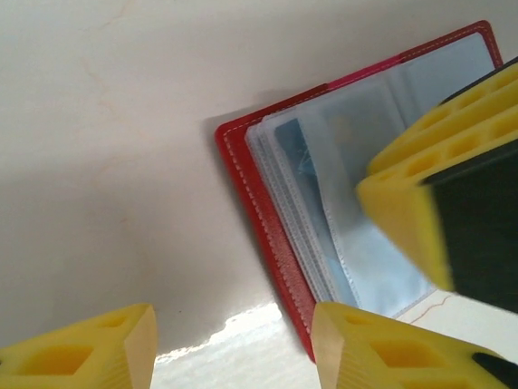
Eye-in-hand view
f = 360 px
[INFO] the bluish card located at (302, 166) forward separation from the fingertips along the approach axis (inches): 2.5
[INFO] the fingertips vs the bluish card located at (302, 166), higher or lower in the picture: lower
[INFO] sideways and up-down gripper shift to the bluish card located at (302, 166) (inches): right 1.1, then up 0.7
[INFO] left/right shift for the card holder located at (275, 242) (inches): right 0.7
